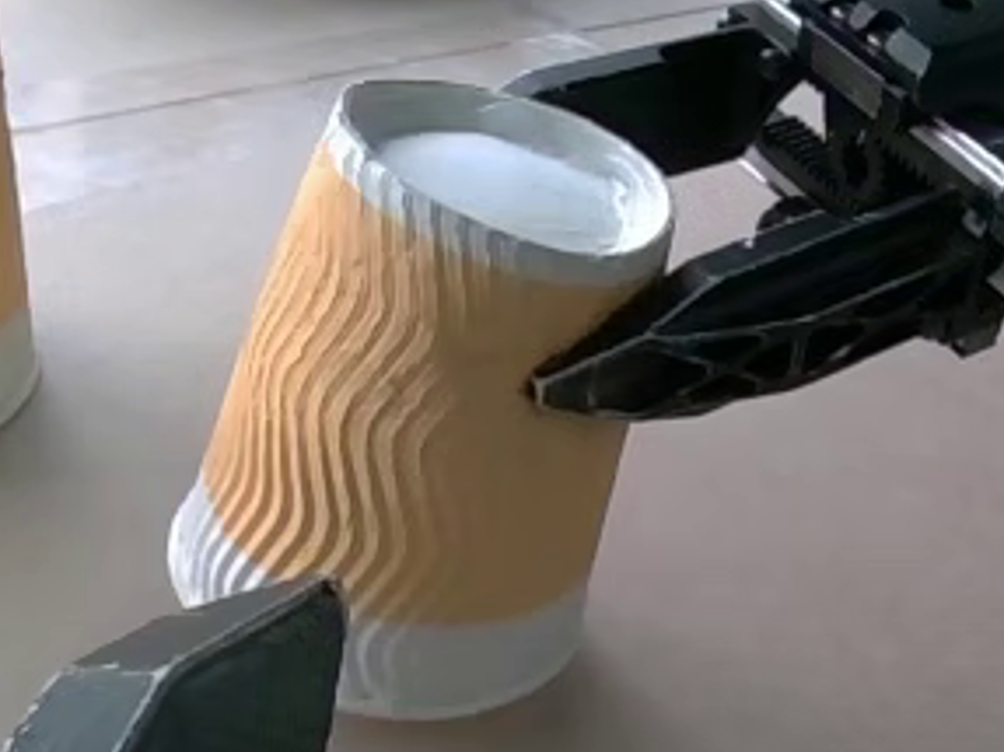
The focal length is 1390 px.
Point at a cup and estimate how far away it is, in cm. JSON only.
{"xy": [470, 225], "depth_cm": 18.6}
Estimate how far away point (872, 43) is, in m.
0.225
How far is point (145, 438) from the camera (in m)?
0.274
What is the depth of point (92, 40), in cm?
41.0
